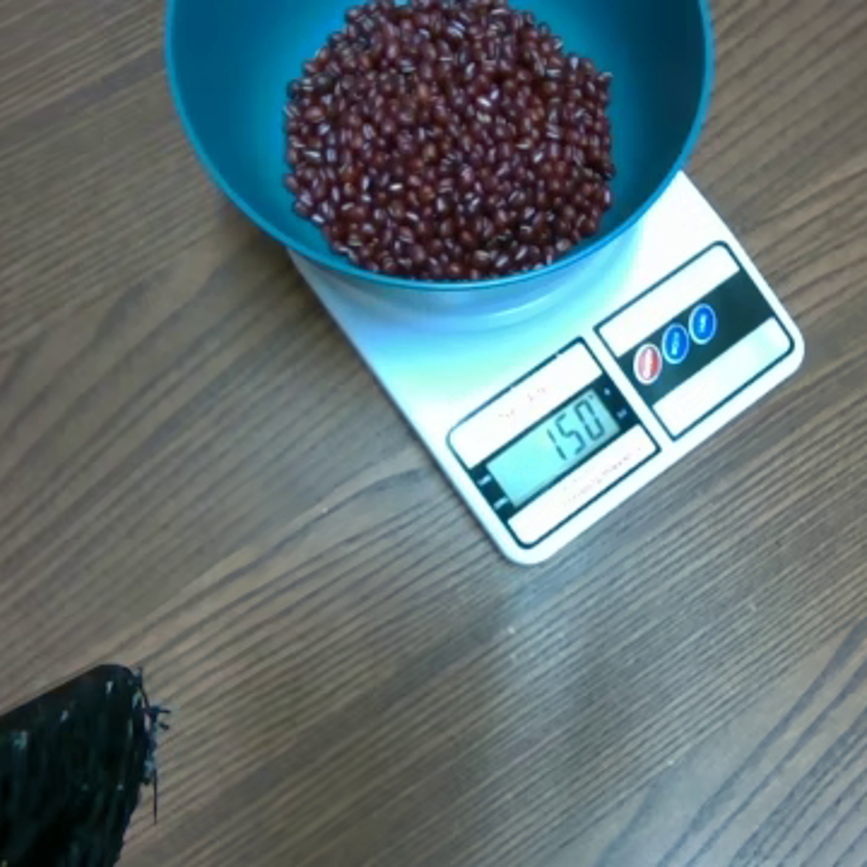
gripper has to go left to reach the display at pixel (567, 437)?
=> no
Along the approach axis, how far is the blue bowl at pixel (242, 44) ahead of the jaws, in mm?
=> roughly 223 millimetres
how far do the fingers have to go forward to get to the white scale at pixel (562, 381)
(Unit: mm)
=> roughly 213 millimetres
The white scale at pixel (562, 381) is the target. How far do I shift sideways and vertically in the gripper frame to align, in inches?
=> 0.5 inches right, then 1.7 inches down
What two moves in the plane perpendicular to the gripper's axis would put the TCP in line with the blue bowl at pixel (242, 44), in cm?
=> 9.7 centimetres left, then 7.6 centimetres up
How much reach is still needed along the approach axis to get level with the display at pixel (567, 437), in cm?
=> roughly 20.3 centimetres
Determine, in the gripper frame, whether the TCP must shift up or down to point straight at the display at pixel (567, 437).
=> down
